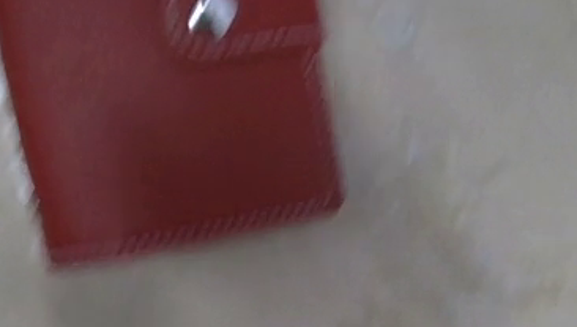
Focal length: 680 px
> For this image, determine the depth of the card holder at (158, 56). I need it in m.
0.160 m
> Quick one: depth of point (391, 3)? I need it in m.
0.196 m
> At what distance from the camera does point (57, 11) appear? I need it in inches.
6.2 in
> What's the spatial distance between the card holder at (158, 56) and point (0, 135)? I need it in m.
0.050 m
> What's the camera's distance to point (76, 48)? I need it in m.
0.157 m
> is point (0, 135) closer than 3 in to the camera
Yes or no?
no
